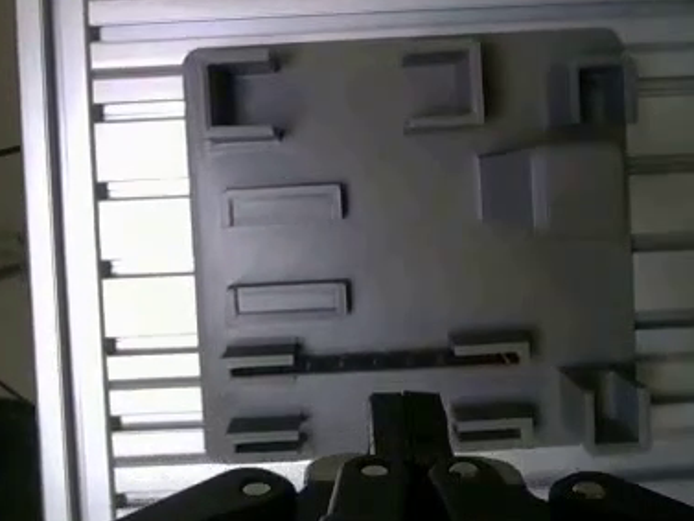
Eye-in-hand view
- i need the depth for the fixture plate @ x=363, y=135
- about 0.353 m
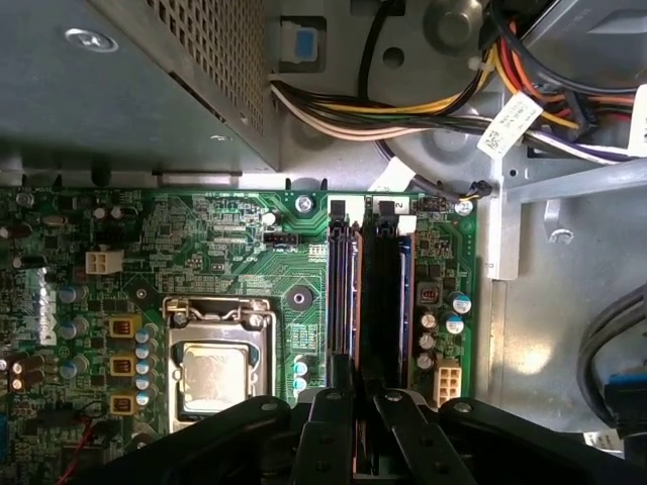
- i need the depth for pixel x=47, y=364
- about 0.192 m
